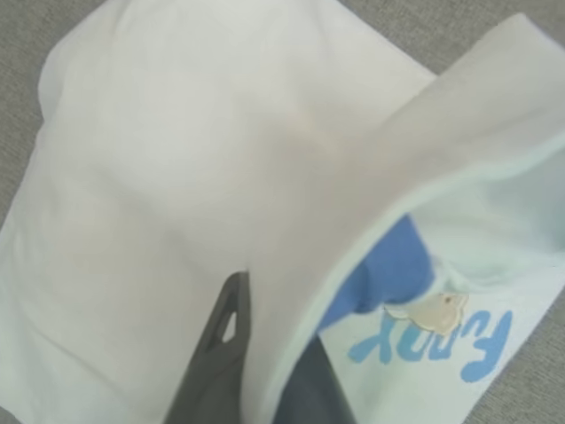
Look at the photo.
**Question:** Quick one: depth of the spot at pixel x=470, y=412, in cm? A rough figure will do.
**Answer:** 17 cm.

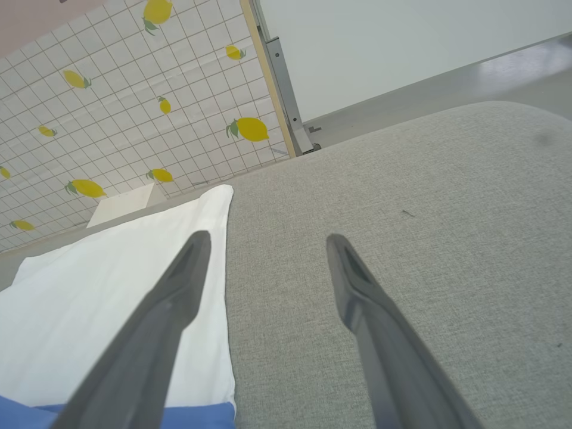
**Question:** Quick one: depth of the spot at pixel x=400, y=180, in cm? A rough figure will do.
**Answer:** 32 cm.

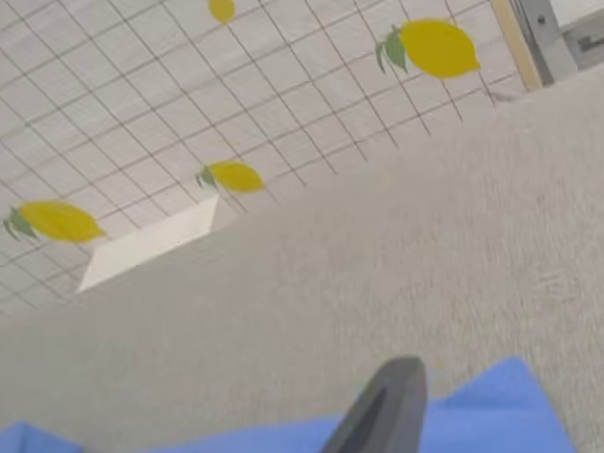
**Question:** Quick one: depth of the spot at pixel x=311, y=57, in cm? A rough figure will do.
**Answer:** 87 cm.

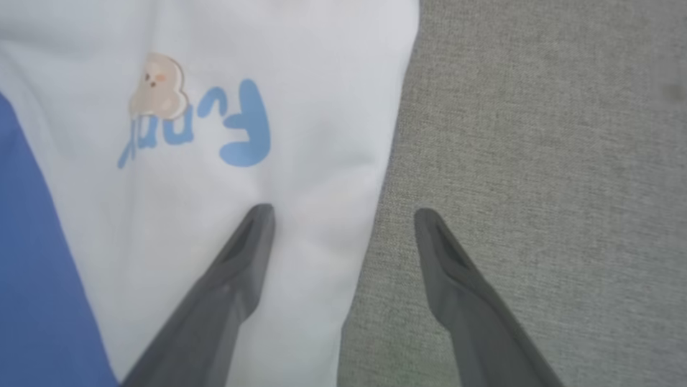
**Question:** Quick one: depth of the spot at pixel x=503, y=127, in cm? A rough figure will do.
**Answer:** 15 cm.

